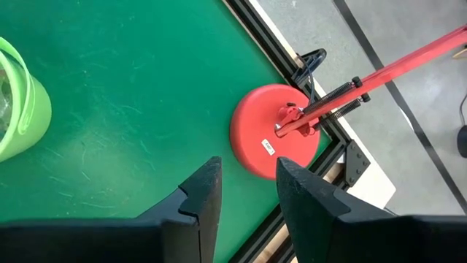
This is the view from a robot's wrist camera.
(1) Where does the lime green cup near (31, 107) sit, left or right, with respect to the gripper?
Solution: left
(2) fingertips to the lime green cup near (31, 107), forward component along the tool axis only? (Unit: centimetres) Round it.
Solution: 10 centimetres
